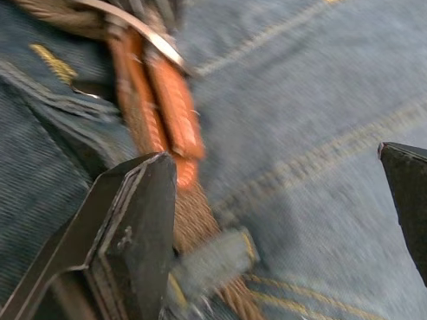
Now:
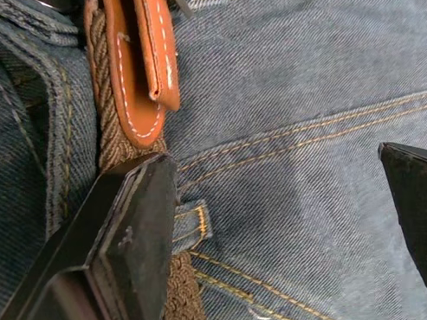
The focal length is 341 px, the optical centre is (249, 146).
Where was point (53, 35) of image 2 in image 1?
[104, 116]
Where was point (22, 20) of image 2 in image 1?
[81, 111]
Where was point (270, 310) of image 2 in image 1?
[324, 319]
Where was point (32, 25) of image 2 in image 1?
[89, 113]
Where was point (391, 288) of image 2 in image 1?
out of view
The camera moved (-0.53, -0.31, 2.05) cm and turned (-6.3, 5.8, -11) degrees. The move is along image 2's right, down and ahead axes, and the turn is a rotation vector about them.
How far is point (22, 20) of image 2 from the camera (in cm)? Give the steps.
In image 1: (81, 111)
Lens distortion: too large to triangulate
Depth ≈ 8.2 cm
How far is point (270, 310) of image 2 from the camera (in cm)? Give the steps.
In image 1: (324, 319)
Lens distortion: small
With the camera's turn undone = (324, 319) rotated by (6.3, -5.8, 11) degrees = (257, 280)
Shift in y = 280 - 310 = -30 px
Pixels from centre = 280 - 146 = 134 px
Depth = (focal length · move down - pixels from centre · move ahead) / shift = (341 · (-0.31) - 134 · 2.05) / (-30) = (-105.71 - 274.7) / (-30) = -380.41 / (-30) = 12.7 cm
